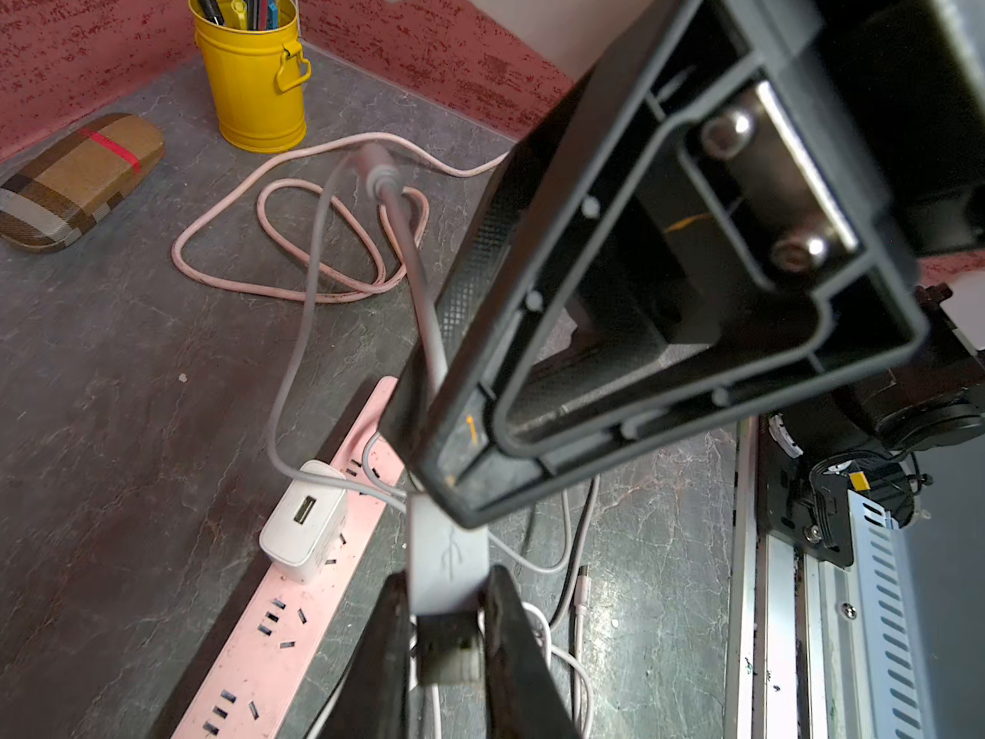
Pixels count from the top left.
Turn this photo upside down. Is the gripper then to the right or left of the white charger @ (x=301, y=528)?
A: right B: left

B

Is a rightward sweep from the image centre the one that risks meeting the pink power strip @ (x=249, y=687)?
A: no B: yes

A

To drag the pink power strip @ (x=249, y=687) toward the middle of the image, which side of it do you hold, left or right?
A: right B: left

A

